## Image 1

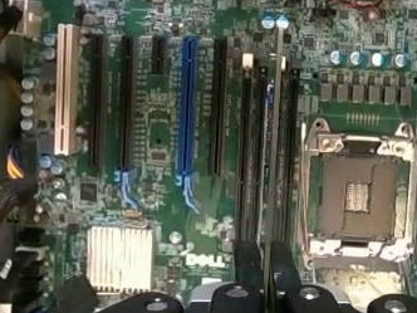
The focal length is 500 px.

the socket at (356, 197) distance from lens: 0.330 metres
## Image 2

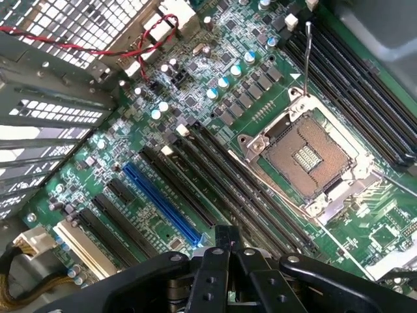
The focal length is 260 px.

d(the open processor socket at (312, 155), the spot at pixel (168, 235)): 0.142 metres
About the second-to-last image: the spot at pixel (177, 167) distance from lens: 0.330 metres
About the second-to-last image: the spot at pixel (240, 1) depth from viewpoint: 0.320 metres
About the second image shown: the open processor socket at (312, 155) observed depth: 0.210 metres
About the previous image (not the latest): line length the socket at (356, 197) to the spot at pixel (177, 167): 0.120 metres
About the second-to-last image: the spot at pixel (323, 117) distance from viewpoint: 0.326 metres
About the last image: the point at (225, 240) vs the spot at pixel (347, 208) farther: the spot at pixel (347, 208)
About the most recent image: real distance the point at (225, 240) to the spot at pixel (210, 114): 0.116 metres
